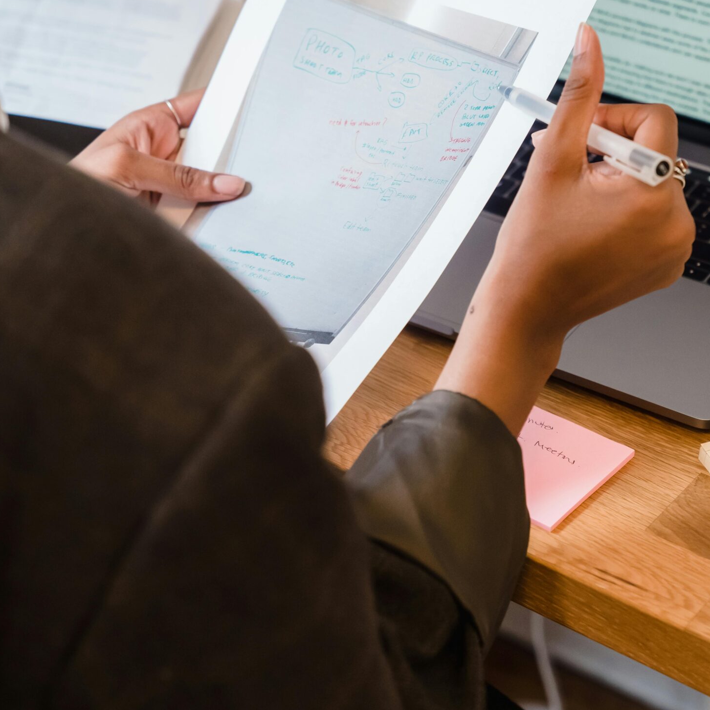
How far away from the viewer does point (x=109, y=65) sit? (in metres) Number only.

1.049

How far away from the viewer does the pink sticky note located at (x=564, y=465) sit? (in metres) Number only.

0.740

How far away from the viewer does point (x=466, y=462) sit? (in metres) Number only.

0.658

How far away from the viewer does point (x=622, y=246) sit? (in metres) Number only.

0.704

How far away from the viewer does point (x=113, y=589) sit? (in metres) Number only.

0.482

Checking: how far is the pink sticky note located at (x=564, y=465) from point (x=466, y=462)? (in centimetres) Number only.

9.9

